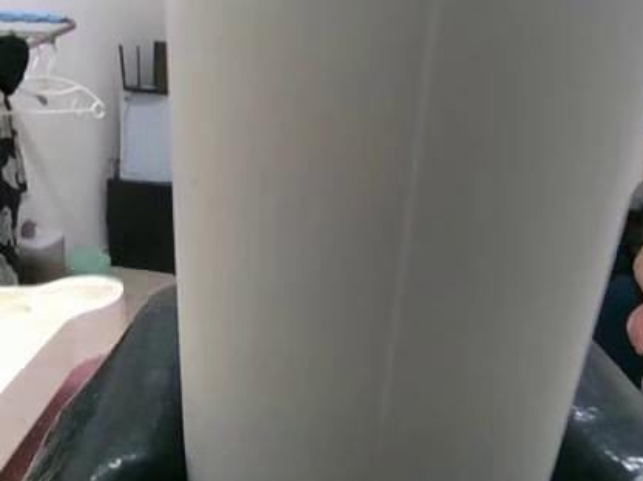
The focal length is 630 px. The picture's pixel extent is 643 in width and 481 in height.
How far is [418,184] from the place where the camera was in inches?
2.51

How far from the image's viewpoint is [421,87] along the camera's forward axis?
61mm

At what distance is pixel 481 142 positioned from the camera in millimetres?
63

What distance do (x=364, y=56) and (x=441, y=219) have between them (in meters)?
0.018

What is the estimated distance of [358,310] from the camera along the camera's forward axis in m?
0.067

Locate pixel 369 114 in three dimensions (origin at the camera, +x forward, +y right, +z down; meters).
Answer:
(0.062, 0.005, -0.012)

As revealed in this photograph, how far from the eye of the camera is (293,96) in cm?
6.2

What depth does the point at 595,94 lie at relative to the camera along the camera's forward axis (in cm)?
6.4

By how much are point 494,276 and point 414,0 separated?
2.9cm

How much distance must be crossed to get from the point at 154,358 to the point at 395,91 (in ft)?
0.116

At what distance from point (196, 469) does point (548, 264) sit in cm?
4.2

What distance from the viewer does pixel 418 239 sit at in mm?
65

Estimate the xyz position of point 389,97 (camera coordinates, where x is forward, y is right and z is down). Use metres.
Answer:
(0.061, 0.006, -0.014)

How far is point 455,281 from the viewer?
2.63 inches

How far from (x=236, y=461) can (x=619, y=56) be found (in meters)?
0.054

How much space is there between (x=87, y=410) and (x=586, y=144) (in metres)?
0.056

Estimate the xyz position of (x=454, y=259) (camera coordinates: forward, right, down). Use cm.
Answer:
(6.6, 1.4, 0.2)

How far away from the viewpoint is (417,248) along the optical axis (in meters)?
0.065
